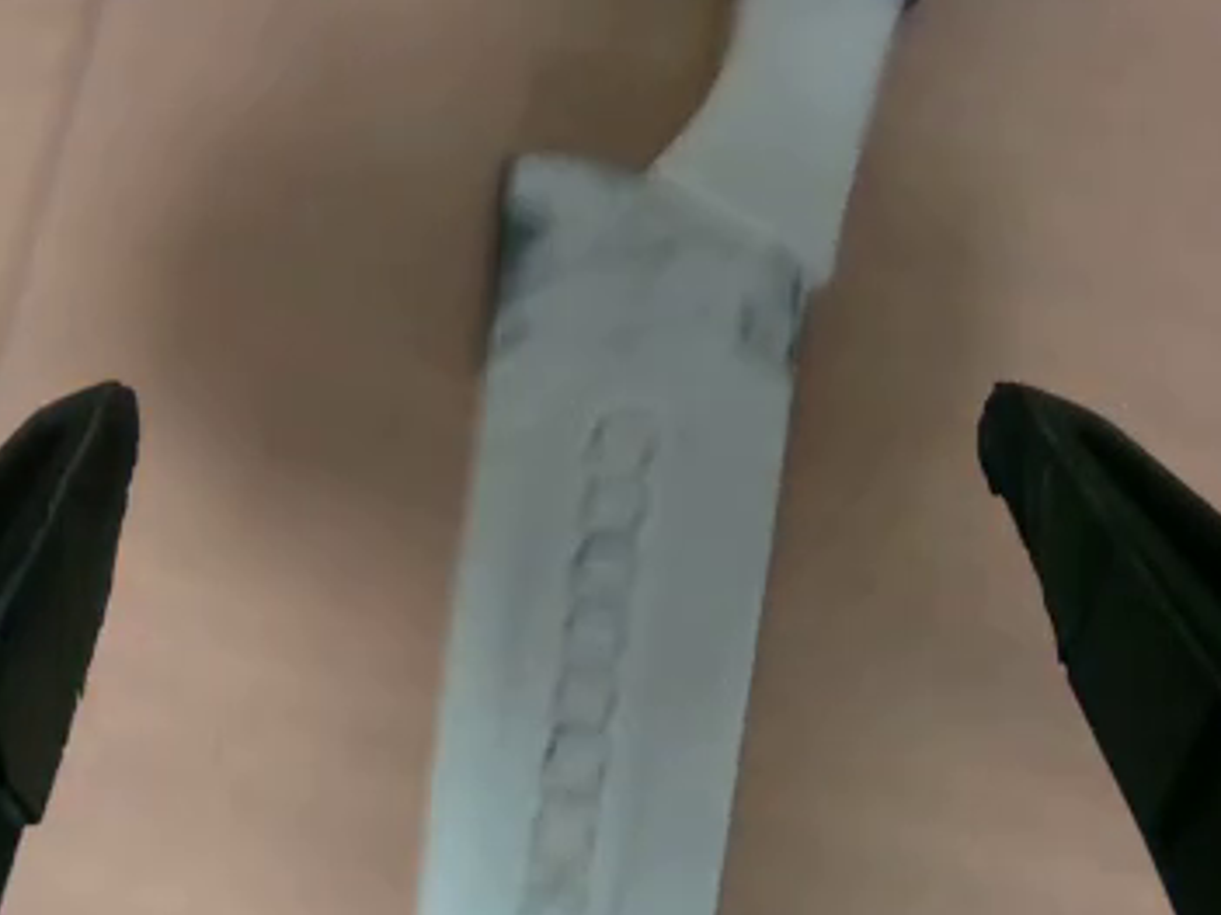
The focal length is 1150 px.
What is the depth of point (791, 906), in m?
0.189
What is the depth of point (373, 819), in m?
0.191
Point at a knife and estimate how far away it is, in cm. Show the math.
Location: (593, 721)
Edge pixels: (475, 450), (775, 511)
Size in pixels = √((775 − 475)² + (511 − 450)²) = 306 px
Real size ≈ 4.9 cm
Distance from the camera = focal length × real size ÷ size in pixels = 1150 × 4.9 ÷ 306 = 18.4 cm
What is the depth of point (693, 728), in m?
0.180
